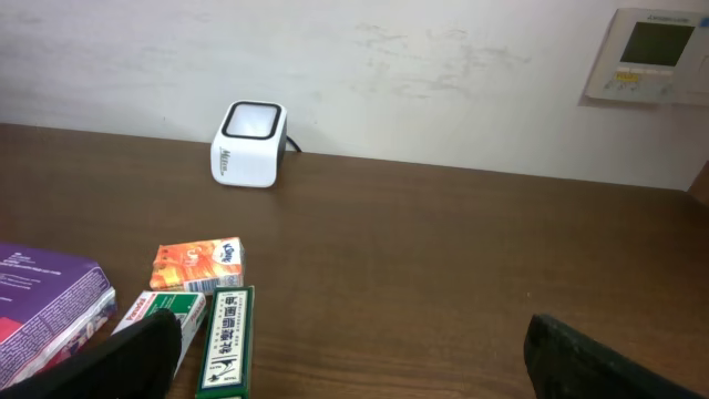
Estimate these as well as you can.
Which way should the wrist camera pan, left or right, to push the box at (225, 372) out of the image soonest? right
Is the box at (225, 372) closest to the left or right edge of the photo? left
